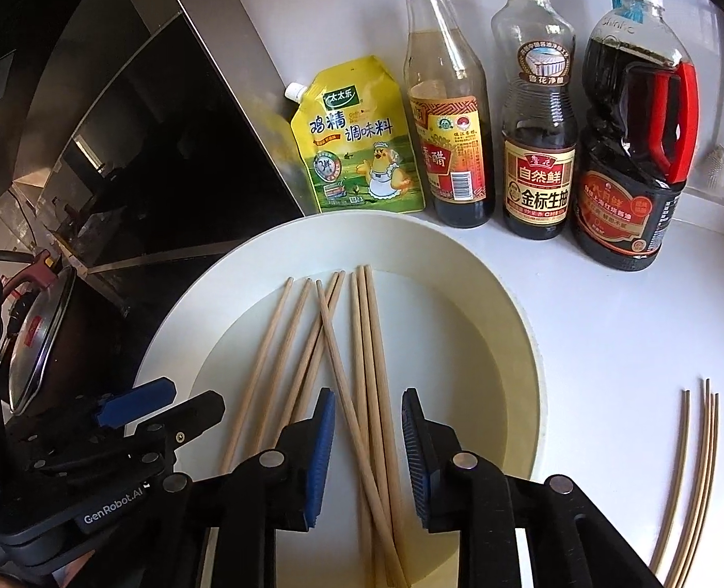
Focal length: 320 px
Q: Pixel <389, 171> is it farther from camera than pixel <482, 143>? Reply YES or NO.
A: YES
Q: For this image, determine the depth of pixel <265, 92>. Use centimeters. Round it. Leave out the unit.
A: 26
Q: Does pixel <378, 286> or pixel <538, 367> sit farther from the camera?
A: pixel <378, 286>
